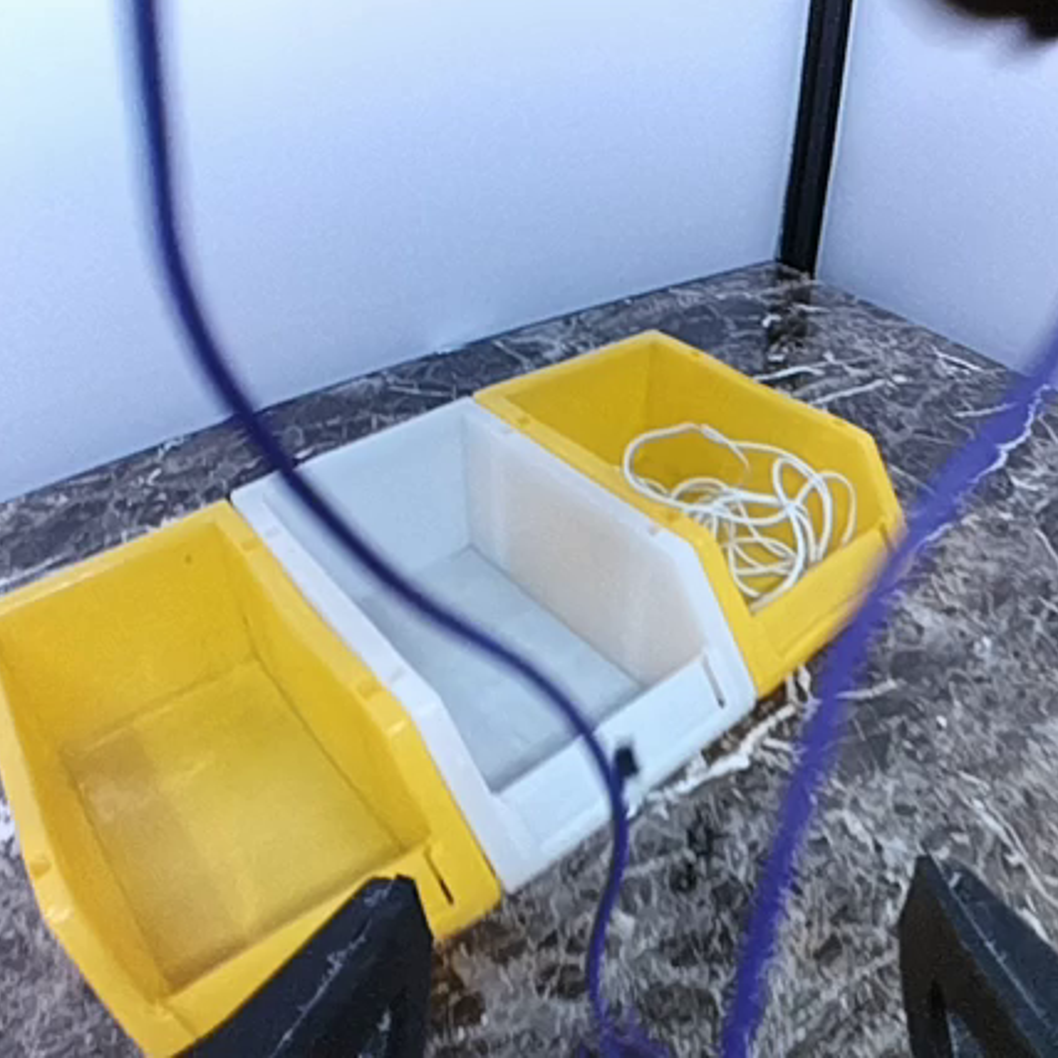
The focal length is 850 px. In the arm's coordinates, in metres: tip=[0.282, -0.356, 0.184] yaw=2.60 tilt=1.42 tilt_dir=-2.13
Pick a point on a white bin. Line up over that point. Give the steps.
White bin: at (499, 588)
Where the gripper would land: below the image
Gap right in the image: about -0.059 m
Gap up in the image: about 0.248 m
Image right, in the arm's axes = (cos(yaw), sin(yaw)) = (cos(2.60), sin(2.60)) = (-0.857, 0.516)
Image up, in the arm's axes = (-sin(yaw), cos(yaw)) = (-0.516, -0.857)
Move = gap right * image right + gap up * image up = -0.059 * (-0.857, 0.516) + 0.248 * (-0.516, -0.857) = (-0.077, -0.243) m
Target = tip + move = (0.282, -0.356) + (-0.077, -0.243) = (0.205, -0.599) m
Length of the move = sqrt((-0.077)^2 + (-0.243)^2) = 0.255 m
Already lined up (within 0.02 m)? 0.255 >= 0.02, so no
